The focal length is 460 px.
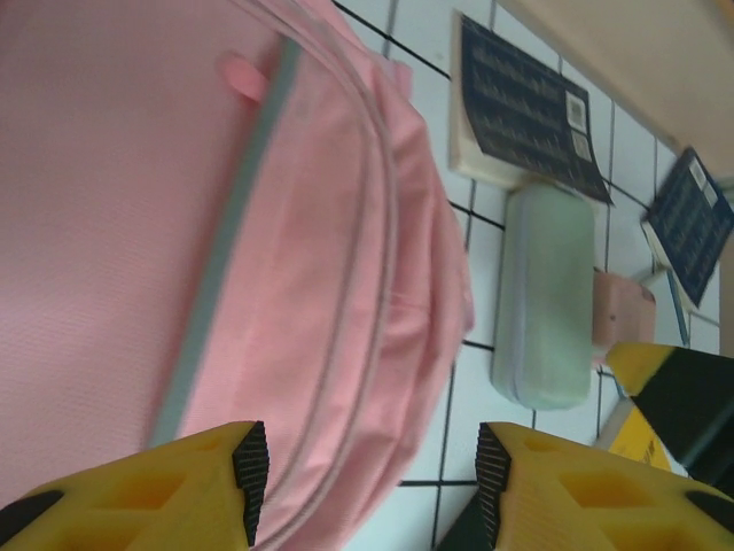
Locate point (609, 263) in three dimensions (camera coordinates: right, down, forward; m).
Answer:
(0.254, -0.015, 0.469)

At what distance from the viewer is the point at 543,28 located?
43.4 cm

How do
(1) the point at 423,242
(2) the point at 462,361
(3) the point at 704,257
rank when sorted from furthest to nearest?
(3) the point at 704,257 → (2) the point at 462,361 → (1) the point at 423,242

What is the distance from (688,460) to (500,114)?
0.901ft

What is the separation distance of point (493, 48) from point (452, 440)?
31.7 cm

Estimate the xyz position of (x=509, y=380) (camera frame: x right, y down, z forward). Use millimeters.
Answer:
(108, 76, 336)

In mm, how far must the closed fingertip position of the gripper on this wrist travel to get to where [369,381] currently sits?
126

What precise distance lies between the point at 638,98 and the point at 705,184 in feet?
0.591

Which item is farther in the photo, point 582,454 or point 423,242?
point 423,242

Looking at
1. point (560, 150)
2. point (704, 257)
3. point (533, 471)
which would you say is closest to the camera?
point (533, 471)

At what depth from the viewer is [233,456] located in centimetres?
7.4

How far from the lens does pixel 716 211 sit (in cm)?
60.7

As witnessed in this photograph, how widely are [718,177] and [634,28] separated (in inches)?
14.27

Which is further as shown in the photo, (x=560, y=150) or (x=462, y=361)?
(x=560, y=150)

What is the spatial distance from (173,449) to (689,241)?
644 millimetres

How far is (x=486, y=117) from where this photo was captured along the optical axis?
1.180 ft

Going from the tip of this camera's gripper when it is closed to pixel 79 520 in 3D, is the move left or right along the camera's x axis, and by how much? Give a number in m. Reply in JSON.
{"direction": "left", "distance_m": 0.038}

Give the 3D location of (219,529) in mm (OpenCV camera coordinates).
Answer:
(-22, 37, 67)

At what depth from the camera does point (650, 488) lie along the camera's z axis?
2.54 inches

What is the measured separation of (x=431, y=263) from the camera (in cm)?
25.6

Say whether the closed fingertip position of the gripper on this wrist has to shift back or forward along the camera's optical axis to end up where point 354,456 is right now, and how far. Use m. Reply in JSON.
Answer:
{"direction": "forward", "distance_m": 0.130}

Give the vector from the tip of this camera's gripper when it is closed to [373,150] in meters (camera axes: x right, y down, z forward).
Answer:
(0.003, -0.102, 0.147)

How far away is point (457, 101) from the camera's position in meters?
0.352

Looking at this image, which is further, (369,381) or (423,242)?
(423,242)

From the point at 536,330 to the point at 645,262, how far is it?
27.0cm

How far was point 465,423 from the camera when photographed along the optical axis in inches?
13.14

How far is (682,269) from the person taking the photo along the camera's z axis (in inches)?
21.08
